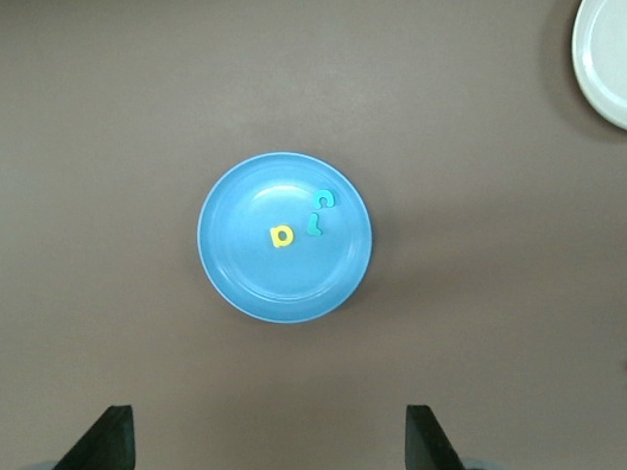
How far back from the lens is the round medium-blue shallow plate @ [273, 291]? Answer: 21.6 inches
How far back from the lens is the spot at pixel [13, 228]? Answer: 21.6 inches
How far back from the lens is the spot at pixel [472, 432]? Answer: 22.9 inches
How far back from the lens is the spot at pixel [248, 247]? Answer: 21.3 inches
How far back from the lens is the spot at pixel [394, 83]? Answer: 20.3 inches
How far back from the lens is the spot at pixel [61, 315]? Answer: 22.3 inches
